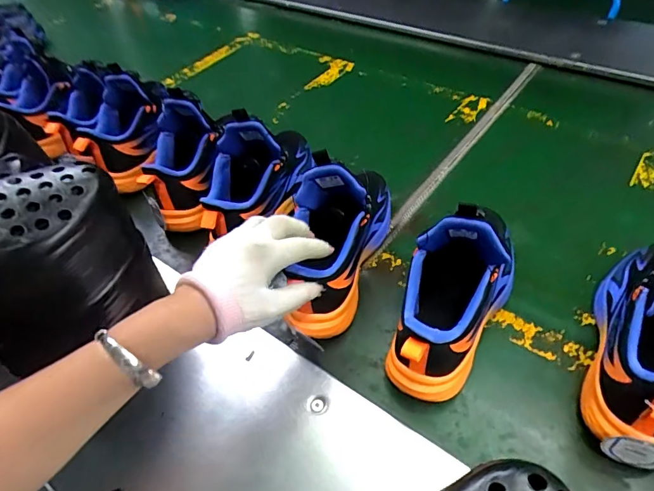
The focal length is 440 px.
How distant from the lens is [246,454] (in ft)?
1.372

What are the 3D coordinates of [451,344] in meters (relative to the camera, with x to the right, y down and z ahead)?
(0.113, 0.089, 0.399)

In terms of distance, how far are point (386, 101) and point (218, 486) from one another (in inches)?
31.32

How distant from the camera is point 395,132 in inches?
42.01

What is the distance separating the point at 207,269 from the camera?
35.2 centimetres

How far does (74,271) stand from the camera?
0.380 meters

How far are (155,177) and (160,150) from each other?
156 millimetres

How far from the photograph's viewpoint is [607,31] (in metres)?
1.269

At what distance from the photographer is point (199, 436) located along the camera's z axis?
43.0 centimetres

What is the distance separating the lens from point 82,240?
380mm

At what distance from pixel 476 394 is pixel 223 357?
27.0 cm

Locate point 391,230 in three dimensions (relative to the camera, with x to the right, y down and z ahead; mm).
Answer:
(91, -21, 618)

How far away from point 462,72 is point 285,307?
2.545ft

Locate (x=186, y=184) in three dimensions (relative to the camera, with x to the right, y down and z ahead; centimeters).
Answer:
(-19.2, -8.3, 60.2)

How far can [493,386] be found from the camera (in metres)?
0.464

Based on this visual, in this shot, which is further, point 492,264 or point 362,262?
point 362,262

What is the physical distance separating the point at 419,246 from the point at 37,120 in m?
0.726

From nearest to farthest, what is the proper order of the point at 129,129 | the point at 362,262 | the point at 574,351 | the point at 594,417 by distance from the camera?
the point at 594,417, the point at 574,351, the point at 362,262, the point at 129,129

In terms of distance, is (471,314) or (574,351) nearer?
(471,314)

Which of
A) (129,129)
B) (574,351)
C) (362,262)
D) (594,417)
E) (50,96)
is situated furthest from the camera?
(50,96)

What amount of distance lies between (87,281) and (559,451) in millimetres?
461

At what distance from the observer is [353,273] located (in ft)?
1.639

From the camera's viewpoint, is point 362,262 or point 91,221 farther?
point 362,262
